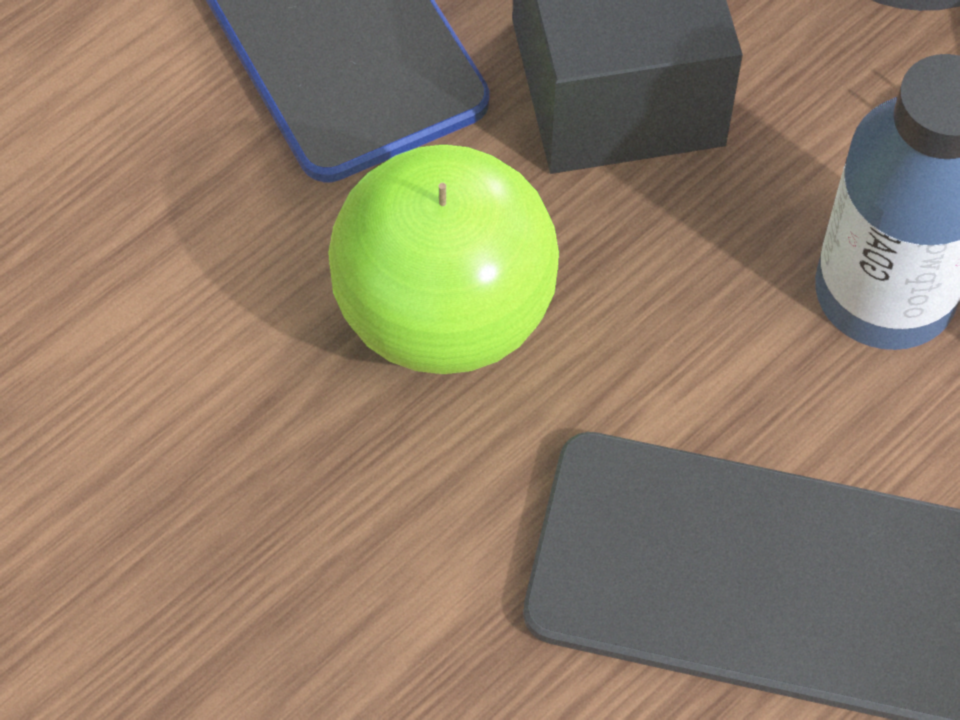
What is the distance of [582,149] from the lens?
0.790 m

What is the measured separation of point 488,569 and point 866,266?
0.518 feet

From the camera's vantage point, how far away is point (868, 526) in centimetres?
72.8

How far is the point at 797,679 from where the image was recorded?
0.702 meters

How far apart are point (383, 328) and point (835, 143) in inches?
7.66

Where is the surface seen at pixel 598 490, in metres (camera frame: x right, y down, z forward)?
(0.039, 0.043, 0.733)

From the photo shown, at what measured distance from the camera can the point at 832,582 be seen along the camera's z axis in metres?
0.718

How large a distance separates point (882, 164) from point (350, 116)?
20.4cm

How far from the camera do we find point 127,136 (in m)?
0.808

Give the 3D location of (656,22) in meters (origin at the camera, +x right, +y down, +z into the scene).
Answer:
(0.060, -0.115, 0.763)

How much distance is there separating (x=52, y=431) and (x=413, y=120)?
6.70 inches

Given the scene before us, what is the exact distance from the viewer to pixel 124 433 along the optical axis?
75.1 centimetres

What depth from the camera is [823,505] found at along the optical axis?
2.398ft

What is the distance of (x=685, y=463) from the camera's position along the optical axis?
2.421 feet

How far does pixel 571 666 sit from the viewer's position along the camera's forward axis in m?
0.713

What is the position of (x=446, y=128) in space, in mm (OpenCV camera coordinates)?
(-12, -83, 804)

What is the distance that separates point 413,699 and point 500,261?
141 mm

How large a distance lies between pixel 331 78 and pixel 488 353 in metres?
0.141
